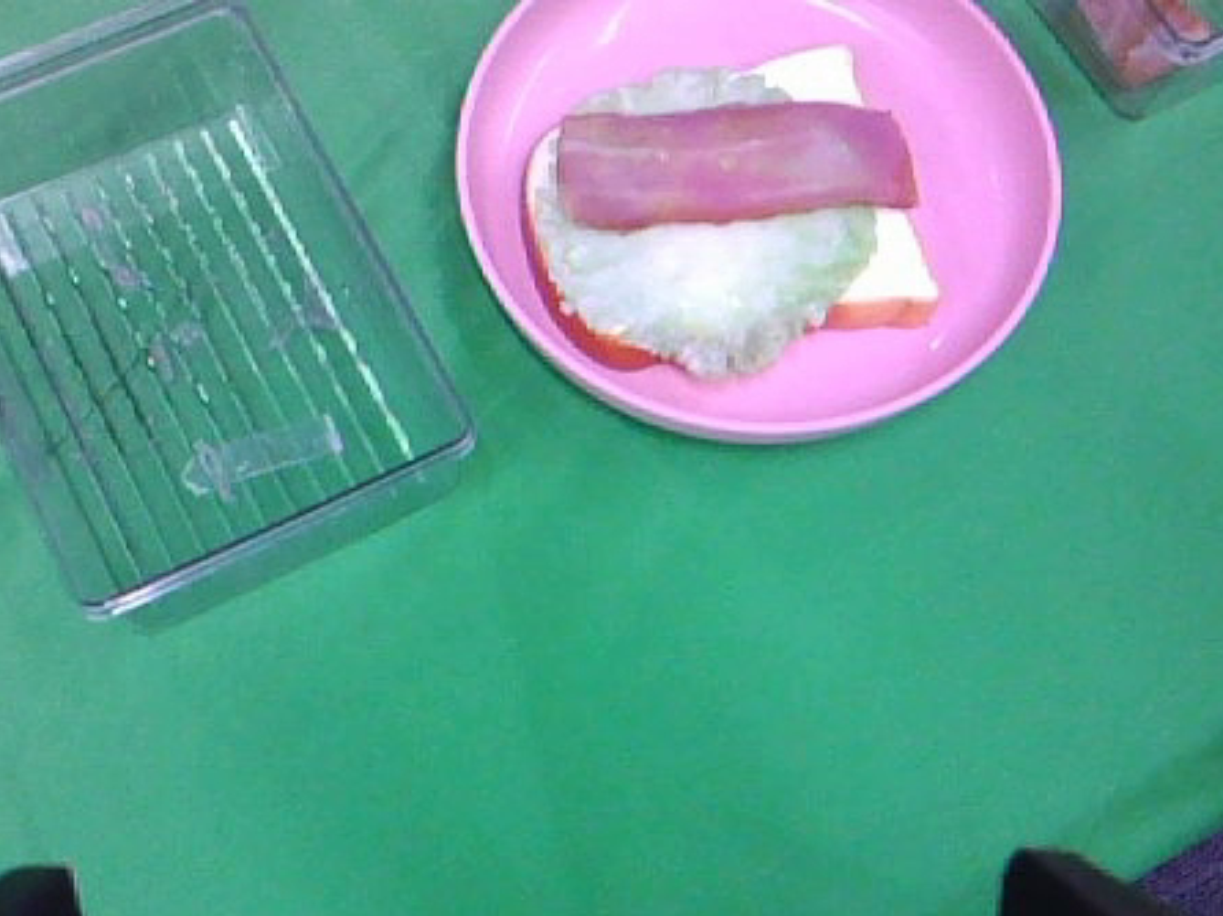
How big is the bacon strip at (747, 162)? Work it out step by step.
Real size ≈ 12.5 cm
Edges: (557, 174), (907, 153)
Size in the image = √((907 - 557)² + (174 - 153)²) = 351 px
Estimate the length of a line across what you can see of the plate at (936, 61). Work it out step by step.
Real size ≈ 20.4 cm
Edges: (464, 222), (1057, 222)
Size in the image = 1057 - 464 = 593 px
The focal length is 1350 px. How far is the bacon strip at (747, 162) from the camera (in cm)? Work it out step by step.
Distance = focal length · real size / size in the image = 1350 · 12.5 / 351 = 48.1 cm
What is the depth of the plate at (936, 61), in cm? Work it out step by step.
Distance = focal length · real size / size in the image = 1350 · 20.4 / 593 = 46.4 cm
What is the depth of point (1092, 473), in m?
0.477
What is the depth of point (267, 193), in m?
0.496
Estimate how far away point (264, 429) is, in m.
0.469
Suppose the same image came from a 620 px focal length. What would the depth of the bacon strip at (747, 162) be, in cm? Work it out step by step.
Distance = focal length · real size / size in the image = 620 · 12.5 / 351 = 22.1 cm
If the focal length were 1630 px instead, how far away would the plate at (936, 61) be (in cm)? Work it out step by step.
Distance = focal length · real size / size in the image = 1630 · 20.4 / 593 = 56.1 cm
